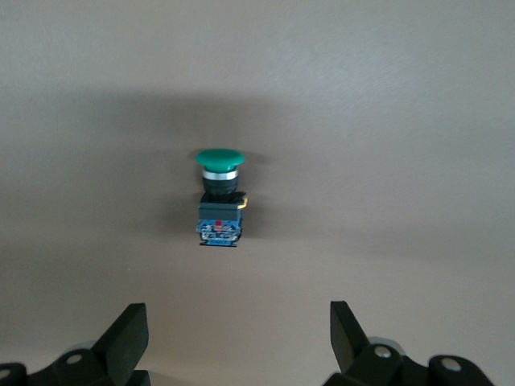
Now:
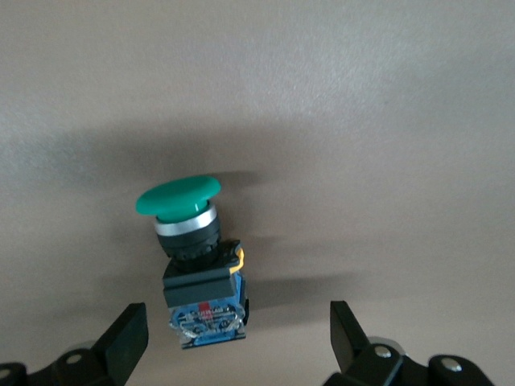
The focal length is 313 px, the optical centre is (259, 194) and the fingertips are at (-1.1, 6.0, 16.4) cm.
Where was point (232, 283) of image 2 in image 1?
[237, 214]
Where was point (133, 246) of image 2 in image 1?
[182, 180]
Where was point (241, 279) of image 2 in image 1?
[241, 215]
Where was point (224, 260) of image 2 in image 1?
[235, 200]
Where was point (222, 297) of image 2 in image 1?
[229, 220]
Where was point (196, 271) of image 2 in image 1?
[219, 202]
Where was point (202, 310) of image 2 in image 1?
[217, 224]
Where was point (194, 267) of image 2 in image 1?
[218, 200]
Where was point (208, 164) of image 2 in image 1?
[239, 143]
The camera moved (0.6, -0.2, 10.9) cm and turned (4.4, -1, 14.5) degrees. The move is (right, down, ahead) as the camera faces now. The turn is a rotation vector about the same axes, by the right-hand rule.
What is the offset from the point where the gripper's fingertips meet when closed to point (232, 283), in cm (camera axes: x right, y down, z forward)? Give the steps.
Match in image 1: (237, 214)
Lens distortion: small
Corrected for the turn = (237, 214) rotated by (-4.4, 1, -14.5) degrees = (251, 242)
Shift in y = 242 − 283 = -41 px
Pixels from centre = 242 − 194 = 48 px
Depth = (focal length × move down − pixels from centre × move ahead) ÷ shift = (313 × (-0.2) − 48 × 10.9) ÷ (-41) = (-62.6 − 523.2) ÷ (-41) = -585.8 ÷ (-41) = 14.3 cm
Right of the camera = (x − centre x) × depth ÷ focal length = (232 − 259) × 14.3 ÷ 313 = -1.2 cm
Down from the camera = (y − centre y) × depth ÷ focal length = (283 − 194) × 14.3 ÷ 313 = 4.1 cm
From the fingertips = (right, down, depth) − fingertips = (-1.2, 4.1, 14.3) − (-1.1, 6.0, 16.4) = (-0.1, -1.9, -2.1) cm
Would the fingertips close on that exact spot? no
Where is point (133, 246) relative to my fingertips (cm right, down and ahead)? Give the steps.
Match in image 1: (182, 180)
Lens distortion: small
Corrected for the turn = (182, 180) rotated by (-4.4, 1, -14.5) degrees = (190, 223)
Shift in x = 190 − 133 = 57 px
Pixels from centre = 190 − 259 = -69 px
Depth = (focal length × move right − pixels from centre × move ahead) ÷ shift = (313 × 0.6 − (-69) × 10.9) ÷ 57 = (187.8 − (-752.1)) ÷ 57 = 939.9 ÷ 57 = 16.5 cm
Right of the camera = (x − centre x) × depth ÷ focal length = (133 − 259) × 16.5 ÷ 313 = -6.6 cm
Down from the camera = (y − centre y) × depth ÷ focal length = (246 − 194) × 16.5 ÷ 313 = 2.7 cm
From the fingertips = (right, down, depth) − fingertips = (-6.6, 2.7, 16.5) − (-1.1, 6.0, 16.4) = (-5.5, -3.3, 0.1) cm
Would the fingertips close on that exact spot? no
